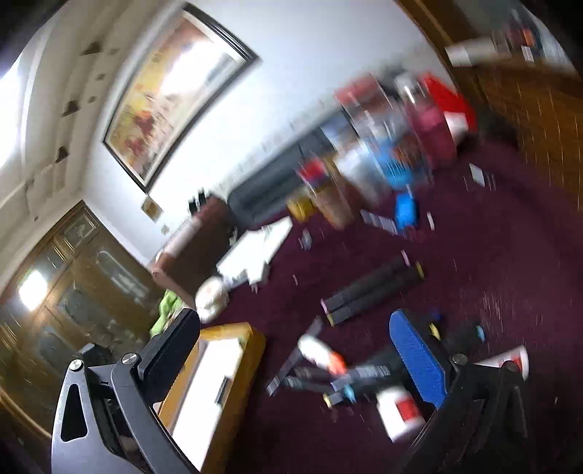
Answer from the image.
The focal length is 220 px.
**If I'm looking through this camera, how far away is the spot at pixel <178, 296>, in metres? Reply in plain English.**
The spot at pixel <178, 296> appears at a camera distance of 1.48 metres.

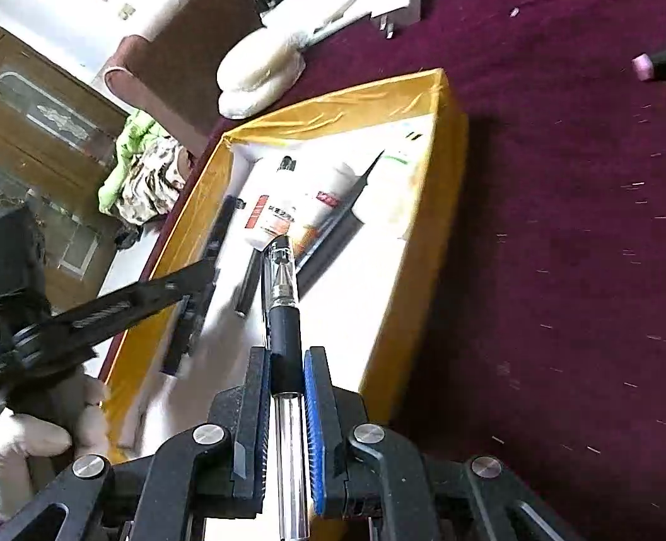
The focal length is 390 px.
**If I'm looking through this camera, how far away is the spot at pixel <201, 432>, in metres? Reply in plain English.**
The spot at pixel <201, 432> appears at a camera distance of 0.07 metres.

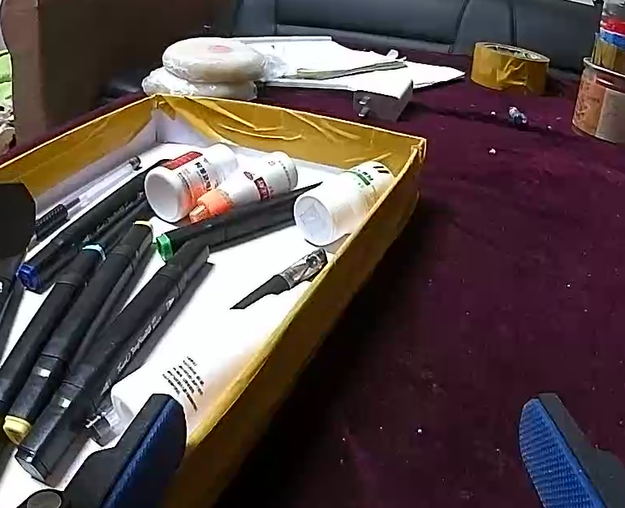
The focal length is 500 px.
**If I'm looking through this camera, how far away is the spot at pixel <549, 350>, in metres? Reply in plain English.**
The spot at pixel <549, 350> appears at a camera distance of 0.21 metres.

